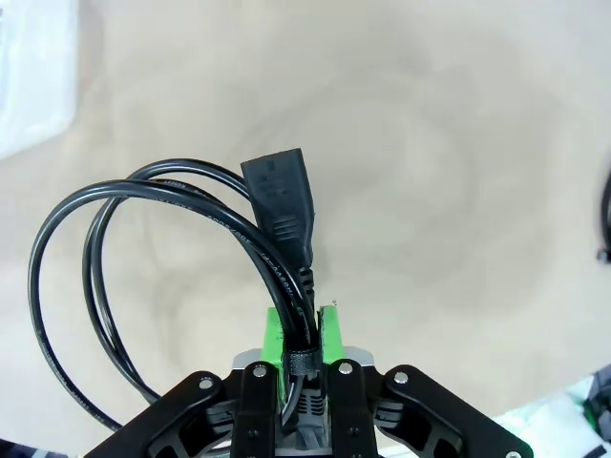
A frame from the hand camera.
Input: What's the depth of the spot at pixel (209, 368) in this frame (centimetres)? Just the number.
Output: 28.8
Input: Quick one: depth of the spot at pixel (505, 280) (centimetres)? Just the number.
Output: 28.8
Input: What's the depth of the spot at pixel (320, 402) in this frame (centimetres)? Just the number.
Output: 13.9
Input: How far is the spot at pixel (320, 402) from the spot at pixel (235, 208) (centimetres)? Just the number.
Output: 16.3
